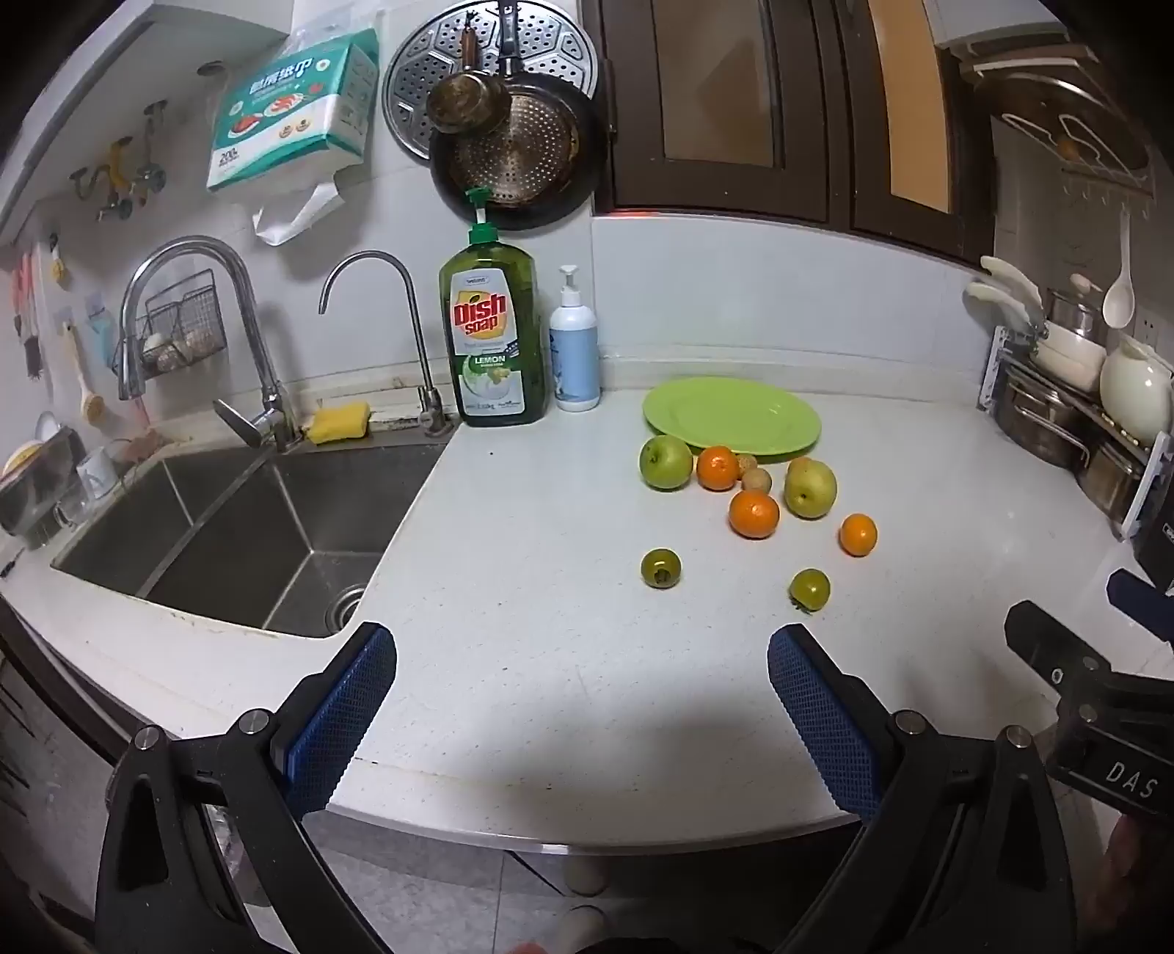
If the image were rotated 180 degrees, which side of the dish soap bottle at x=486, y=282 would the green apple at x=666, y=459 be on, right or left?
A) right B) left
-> B
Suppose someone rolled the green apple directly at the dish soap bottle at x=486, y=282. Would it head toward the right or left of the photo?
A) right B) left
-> B
